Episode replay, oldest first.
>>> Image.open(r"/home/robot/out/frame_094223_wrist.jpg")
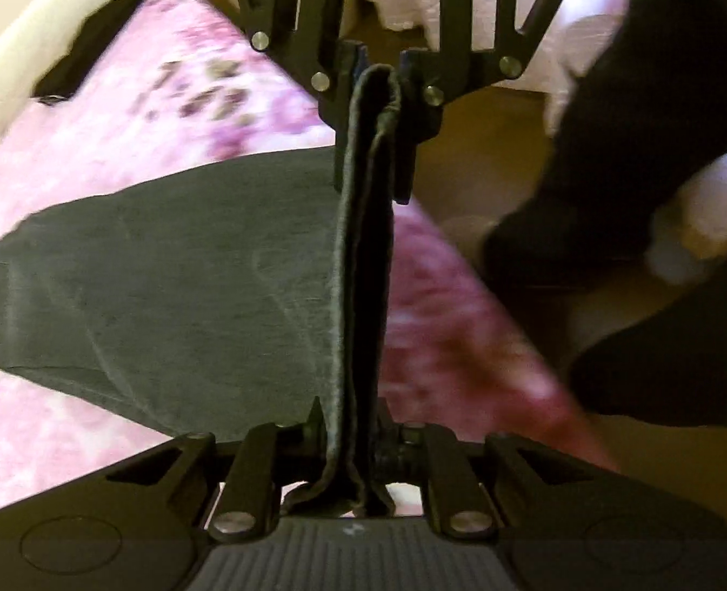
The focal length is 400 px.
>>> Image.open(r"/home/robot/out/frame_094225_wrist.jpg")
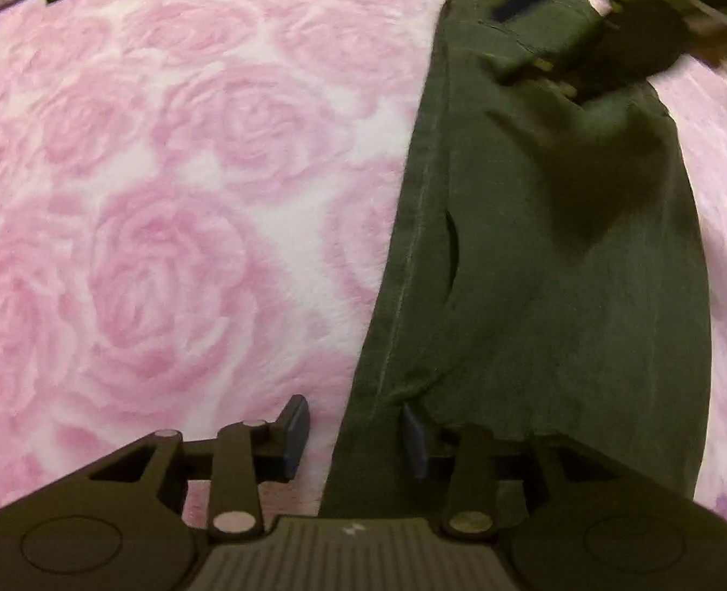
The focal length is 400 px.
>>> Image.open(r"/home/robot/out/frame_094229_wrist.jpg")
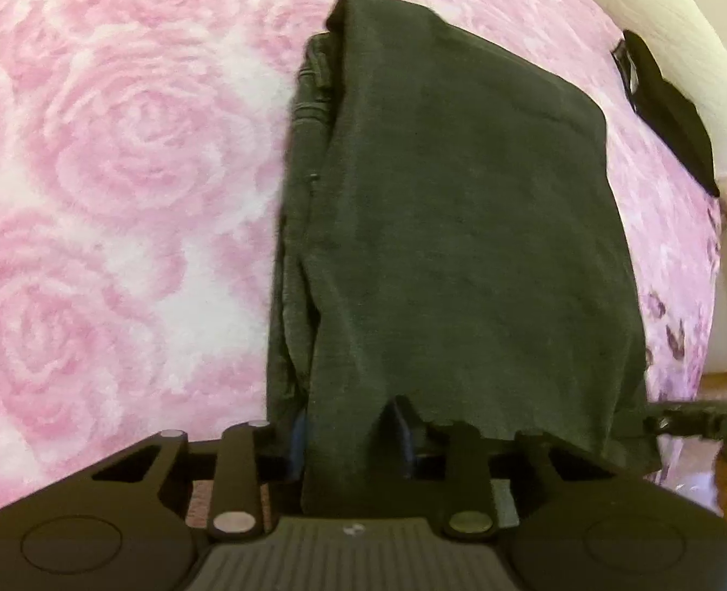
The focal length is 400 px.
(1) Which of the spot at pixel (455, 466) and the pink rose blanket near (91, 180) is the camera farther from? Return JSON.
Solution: {"answer": "pink rose blanket near (91, 180)"}
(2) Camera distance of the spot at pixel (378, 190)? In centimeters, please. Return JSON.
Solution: {"answer_cm": 18.3}
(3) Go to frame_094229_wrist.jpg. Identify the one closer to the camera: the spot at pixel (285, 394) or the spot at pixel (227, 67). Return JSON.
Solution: {"answer": "spot at pixel (285, 394)"}
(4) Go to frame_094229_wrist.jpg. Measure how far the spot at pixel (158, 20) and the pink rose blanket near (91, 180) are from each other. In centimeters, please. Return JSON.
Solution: {"answer_cm": 12.1}
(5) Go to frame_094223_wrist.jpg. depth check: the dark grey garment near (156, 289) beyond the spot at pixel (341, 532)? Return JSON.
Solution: {"answer": true}
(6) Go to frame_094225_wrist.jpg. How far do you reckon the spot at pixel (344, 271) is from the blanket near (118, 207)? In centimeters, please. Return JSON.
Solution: {"answer_cm": 12.3}
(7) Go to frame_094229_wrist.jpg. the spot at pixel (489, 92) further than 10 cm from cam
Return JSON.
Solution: {"answer": true}
